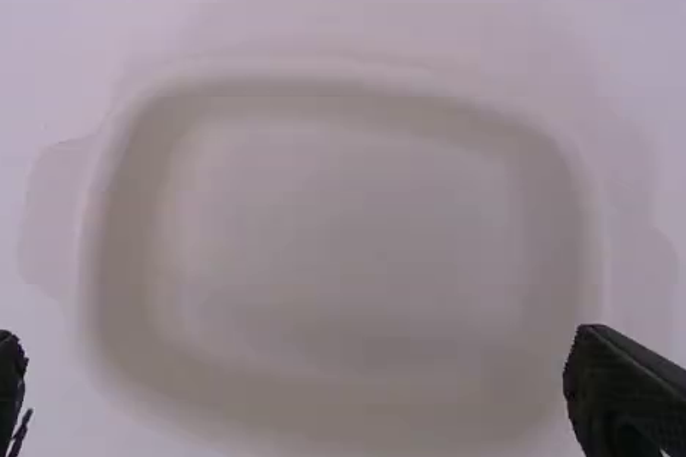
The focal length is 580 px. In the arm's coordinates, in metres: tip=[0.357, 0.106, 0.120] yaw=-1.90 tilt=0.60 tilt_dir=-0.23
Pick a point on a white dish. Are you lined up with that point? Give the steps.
White dish: at (337, 233)
Going straight down, the gripper lands at: (324, 283)
Error right in the image ≈ 0.006 m
Error up in the image ≈ 0.021 m
Image right, in the arm's axes = (cos(yaw), sin(yaw)) = (cos(-1.90), sin(-1.90)) = (-0.323, -0.946)
Image up, in the arm's axes = (-sin(yaw), cos(yaw)) = (0.946, -0.323)
Move = error right * image right + error up * image up = 0.006 * (-0.323, -0.946) + 0.021 * (0.946, -0.323) = (0.018, -0.012) m
Target = tip + move = (0.357, 0.106) + (0.018, -0.012) = (0.375, 0.094) m
Distance to move = sqrt(0.018^2 + (-0.012)^2) = 0.022 m
Lined up (within 0.02 m)? 0.022 >= 0.02, so no
